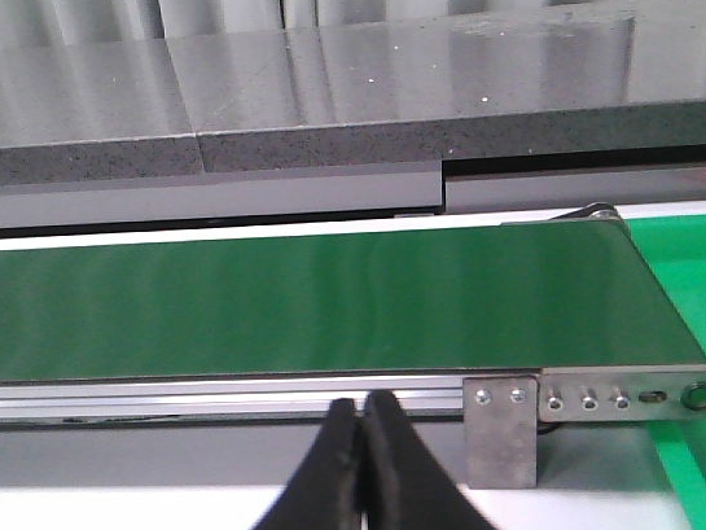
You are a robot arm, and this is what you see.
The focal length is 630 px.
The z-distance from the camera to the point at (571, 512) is 11.6 in.
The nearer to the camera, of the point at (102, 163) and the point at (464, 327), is the point at (464, 327).
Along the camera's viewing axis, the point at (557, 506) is 11.8 in out.
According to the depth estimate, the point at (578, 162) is 22.3 in from the camera.
